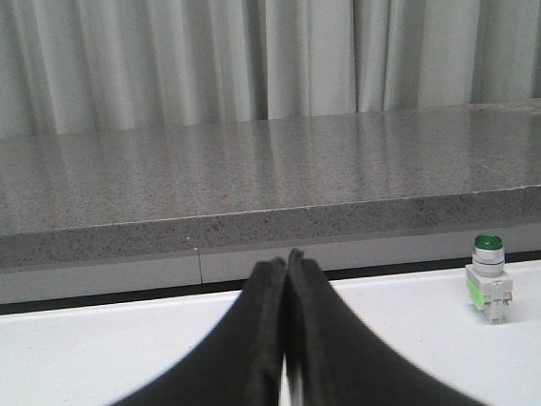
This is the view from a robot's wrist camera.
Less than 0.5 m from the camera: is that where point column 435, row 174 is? No
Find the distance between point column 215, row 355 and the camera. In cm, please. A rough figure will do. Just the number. 8
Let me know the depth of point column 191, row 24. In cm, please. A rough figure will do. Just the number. 106
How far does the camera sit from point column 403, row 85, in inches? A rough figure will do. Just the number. 45
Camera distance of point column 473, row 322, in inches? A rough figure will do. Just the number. 18
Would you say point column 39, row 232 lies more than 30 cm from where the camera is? Yes
